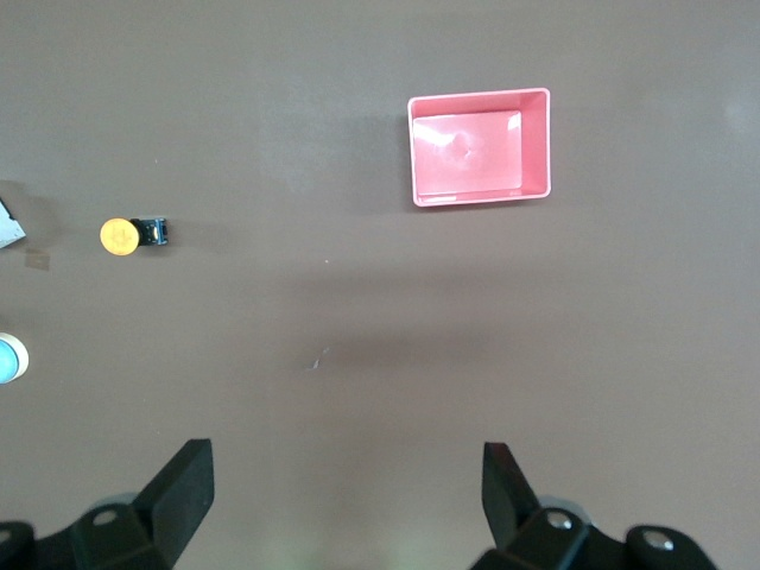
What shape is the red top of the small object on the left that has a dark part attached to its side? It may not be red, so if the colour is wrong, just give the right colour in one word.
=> Yellow
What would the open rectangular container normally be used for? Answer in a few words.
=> Holding small items
How much left-right adjustment before the fingers are lined up with the pink box at x=539, y=143? Report lengths in cm. Roughly is fine. Positive means right.
=> 18
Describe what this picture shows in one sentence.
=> A pink rectangular tray and a small object with a round yellow top sit on a plain grey-brown surface, with a white and blue round item and another pale object partly in view at the left edge and two black gripper fingers at the bottom.
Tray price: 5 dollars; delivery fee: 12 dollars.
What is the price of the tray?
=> The tray costs 5 dollars.
Seen from my wrist camera, is the pink box at x=539, y=143 above or below my line, and how far? Report lengths in cm. Roughly is fine. Use signs: + is down.
=> -17
